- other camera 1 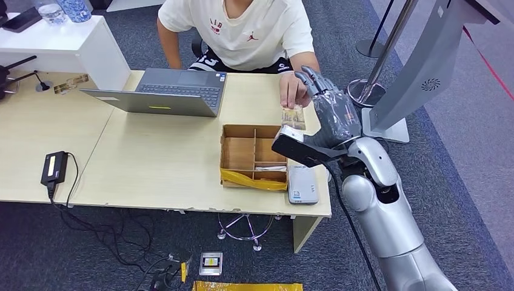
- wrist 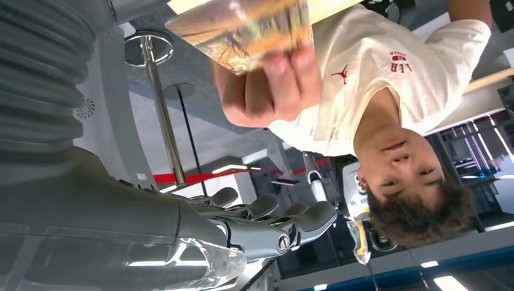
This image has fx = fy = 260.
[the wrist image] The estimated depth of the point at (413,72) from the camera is 59.3cm.
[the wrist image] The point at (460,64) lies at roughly 62.8cm from the camera.
